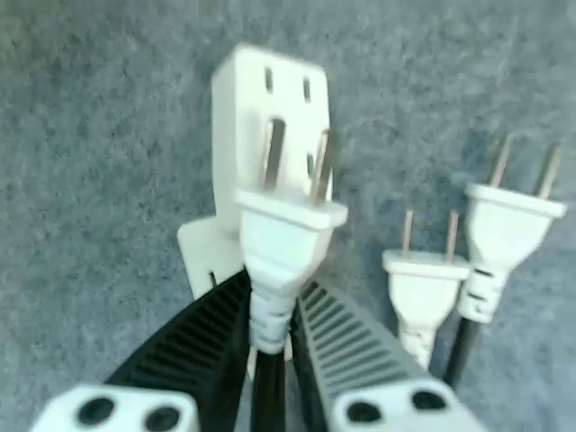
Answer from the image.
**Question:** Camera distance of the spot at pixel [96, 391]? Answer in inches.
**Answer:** It's about 3.0in away.

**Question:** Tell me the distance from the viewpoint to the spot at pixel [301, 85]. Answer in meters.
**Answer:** Around 0.122m.

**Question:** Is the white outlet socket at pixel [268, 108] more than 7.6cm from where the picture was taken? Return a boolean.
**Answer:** True

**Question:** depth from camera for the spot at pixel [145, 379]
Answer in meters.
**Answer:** The depth is 0.084m.

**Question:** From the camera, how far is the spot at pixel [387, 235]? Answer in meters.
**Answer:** Maybe 0.133m.

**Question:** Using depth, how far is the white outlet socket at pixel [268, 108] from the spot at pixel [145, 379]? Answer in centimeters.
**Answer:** Best guess: 7.6cm.

